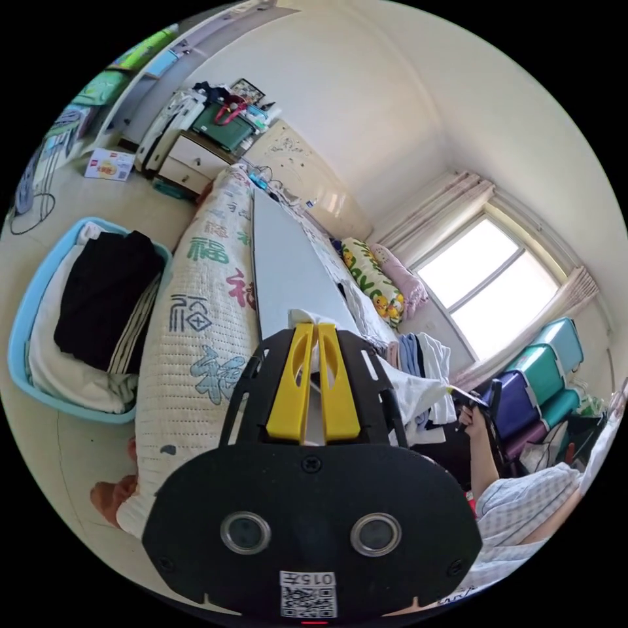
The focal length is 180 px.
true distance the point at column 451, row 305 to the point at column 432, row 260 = 0.69 metres
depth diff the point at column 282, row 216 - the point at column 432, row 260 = -1.06 metres
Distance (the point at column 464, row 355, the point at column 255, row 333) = 1.96 metres
